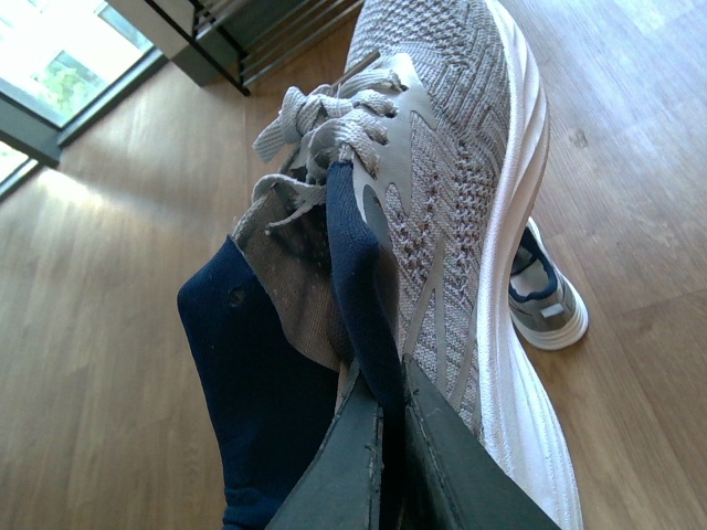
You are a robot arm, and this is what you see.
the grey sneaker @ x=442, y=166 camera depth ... 13.5 cm
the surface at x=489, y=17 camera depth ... 15.9 cm
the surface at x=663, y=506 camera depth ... 44.3 cm
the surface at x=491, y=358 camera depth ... 11.5 cm
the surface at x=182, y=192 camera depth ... 117.1 cm
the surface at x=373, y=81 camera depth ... 14.2 cm
